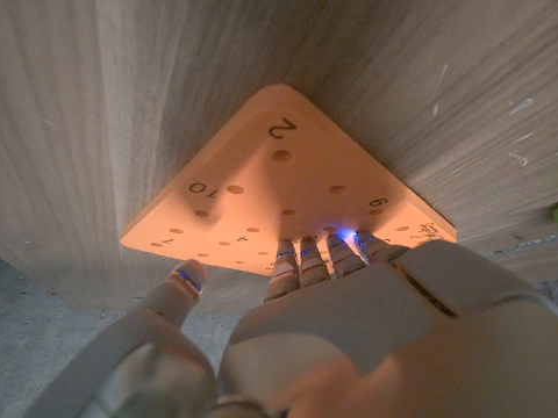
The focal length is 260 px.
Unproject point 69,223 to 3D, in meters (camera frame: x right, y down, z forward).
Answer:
(-0.121, 0.008, 0.168)

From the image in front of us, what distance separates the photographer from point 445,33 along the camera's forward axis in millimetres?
61

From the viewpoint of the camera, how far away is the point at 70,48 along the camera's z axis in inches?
2.99

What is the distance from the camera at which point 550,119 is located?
75 mm

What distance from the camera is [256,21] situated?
65 millimetres

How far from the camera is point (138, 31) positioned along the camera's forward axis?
70mm

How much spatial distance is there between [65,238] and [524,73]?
0.246 m

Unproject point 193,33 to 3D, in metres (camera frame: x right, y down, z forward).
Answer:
(-0.021, -0.040, 0.069)

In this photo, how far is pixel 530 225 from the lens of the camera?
0.130 metres

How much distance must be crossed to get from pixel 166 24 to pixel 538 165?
13.5 cm

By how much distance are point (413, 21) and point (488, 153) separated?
60 millimetres

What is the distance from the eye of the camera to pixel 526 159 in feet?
0.297

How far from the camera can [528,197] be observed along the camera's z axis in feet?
0.361

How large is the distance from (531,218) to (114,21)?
0.190 meters

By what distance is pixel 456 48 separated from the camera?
2.47 inches

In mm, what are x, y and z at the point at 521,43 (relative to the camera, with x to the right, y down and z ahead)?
(61, -38, 60)
